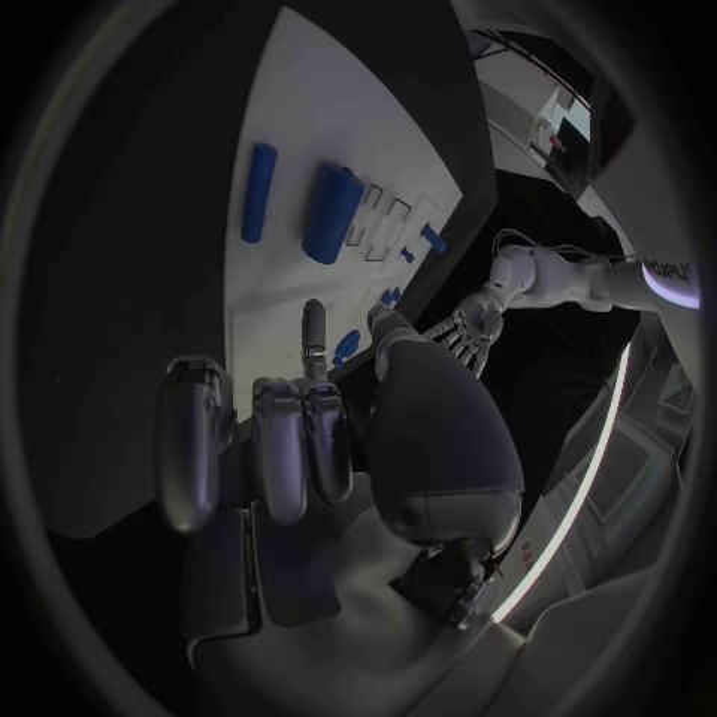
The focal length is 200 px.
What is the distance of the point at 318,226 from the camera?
0.137m

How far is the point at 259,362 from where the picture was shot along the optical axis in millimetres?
223

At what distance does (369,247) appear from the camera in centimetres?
21.2

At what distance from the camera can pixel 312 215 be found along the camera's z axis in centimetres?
13.6

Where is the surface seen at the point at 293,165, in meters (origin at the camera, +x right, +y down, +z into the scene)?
(-0.038, -0.100, 0.104)

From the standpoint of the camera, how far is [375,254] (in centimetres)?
22.6

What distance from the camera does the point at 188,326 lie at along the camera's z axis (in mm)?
128

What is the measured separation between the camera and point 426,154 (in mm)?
172

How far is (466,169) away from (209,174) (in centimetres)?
37.2

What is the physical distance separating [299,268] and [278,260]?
0.027m

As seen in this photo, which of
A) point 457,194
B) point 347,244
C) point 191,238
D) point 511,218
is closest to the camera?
point 191,238

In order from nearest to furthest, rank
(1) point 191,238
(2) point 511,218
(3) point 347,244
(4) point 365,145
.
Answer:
(1) point 191,238, (4) point 365,145, (3) point 347,244, (2) point 511,218

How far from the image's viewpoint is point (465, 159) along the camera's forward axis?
0.229 m

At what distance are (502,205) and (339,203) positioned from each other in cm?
145.6

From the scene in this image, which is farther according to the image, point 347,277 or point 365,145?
point 347,277

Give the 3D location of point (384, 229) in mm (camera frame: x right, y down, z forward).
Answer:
(35, -114, 205)

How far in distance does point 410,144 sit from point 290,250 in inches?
5.54

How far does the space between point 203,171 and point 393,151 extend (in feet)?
0.501

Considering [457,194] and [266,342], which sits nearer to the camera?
[266,342]

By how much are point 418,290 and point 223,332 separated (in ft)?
1.581

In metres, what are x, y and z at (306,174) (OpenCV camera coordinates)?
(-0.032, -0.101, 0.115)

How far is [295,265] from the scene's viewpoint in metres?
0.176
